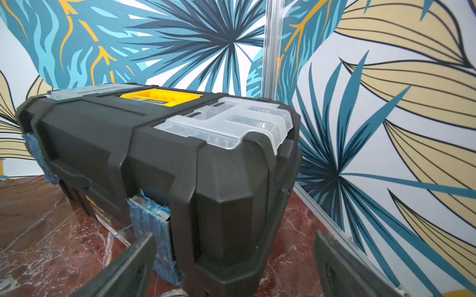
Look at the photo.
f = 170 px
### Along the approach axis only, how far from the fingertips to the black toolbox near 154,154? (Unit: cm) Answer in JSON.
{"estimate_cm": 4.3}

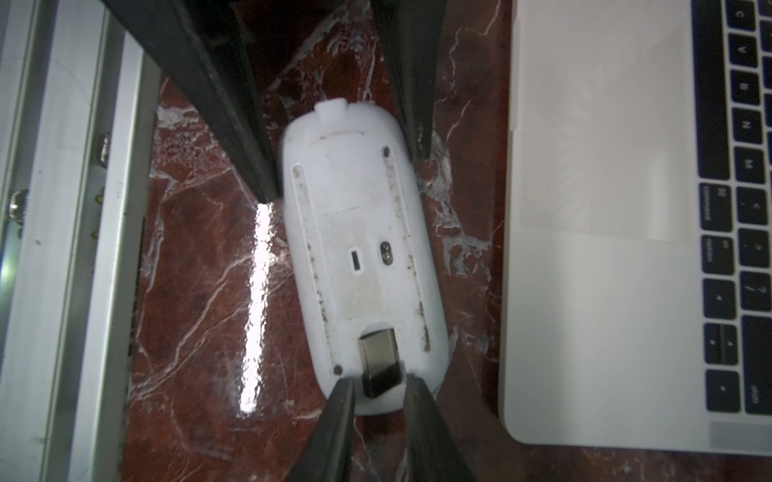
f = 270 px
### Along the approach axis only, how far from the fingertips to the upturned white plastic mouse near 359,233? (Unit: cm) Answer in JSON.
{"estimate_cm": 2.6}

